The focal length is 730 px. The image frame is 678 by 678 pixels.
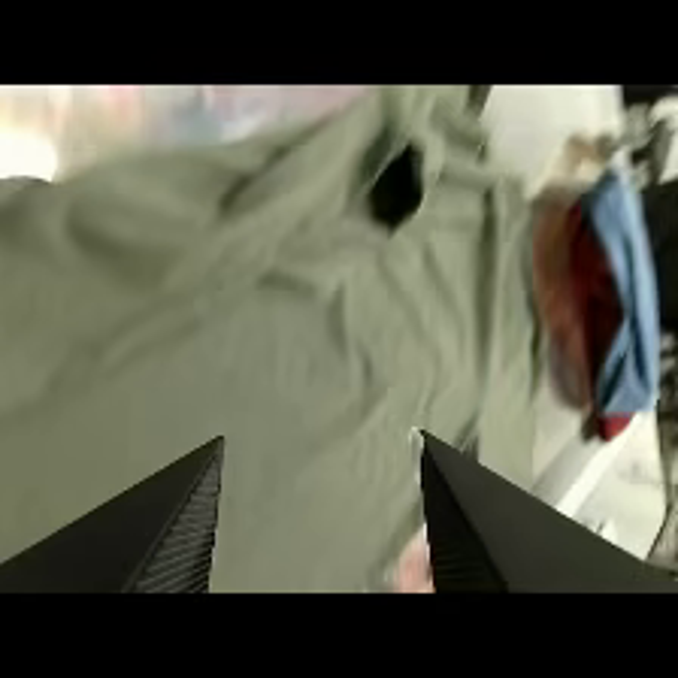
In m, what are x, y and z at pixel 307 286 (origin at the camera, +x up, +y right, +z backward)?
(0.042, -0.006, -0.468)

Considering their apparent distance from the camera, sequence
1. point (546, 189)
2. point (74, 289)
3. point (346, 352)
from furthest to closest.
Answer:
point (546, 189), point (346, 352), point (74, 289)

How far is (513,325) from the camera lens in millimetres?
736

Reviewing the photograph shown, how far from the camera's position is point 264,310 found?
43.9 centimetres

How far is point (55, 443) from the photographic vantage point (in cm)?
33.3

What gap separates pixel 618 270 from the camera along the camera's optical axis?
2.878ft

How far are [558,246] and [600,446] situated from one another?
0.294 m

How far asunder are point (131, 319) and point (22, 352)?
0.197ft

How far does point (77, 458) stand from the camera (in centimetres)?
34.2

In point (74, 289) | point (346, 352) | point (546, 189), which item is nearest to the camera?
point (74, 289)

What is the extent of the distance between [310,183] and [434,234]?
0.577 ft

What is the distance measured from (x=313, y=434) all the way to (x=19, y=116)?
25.6 centimetres

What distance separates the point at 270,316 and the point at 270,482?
0.332 ft

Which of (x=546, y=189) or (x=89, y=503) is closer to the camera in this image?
(x=89, y=503)

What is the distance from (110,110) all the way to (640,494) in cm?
103.8

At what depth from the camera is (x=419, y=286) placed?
583 mm

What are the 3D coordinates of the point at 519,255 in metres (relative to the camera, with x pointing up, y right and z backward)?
(0.098, 0.209, -0.752)

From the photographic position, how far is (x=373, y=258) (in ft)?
1.744

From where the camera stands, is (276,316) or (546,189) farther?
(546,189)

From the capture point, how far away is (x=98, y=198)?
34.4 cm

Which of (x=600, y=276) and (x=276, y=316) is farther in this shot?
(x=600, y=276)

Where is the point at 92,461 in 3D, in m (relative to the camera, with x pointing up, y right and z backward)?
(-0.053, -0.107, -0.348)

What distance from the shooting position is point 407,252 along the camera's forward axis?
1.874 ft
